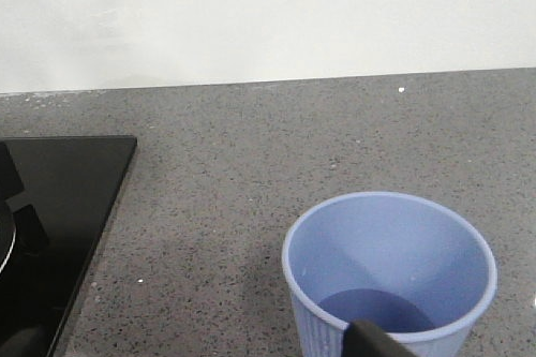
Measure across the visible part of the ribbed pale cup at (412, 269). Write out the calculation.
Real size ≈ 8.5 cm
Opposite edges: (299, 333), (480, 232)
Size in pixels = √((480 − 299)² + (333 − 232)²) = 207 px
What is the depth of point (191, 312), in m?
0.337
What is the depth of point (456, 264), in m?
0.227
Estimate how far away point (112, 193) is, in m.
0.426
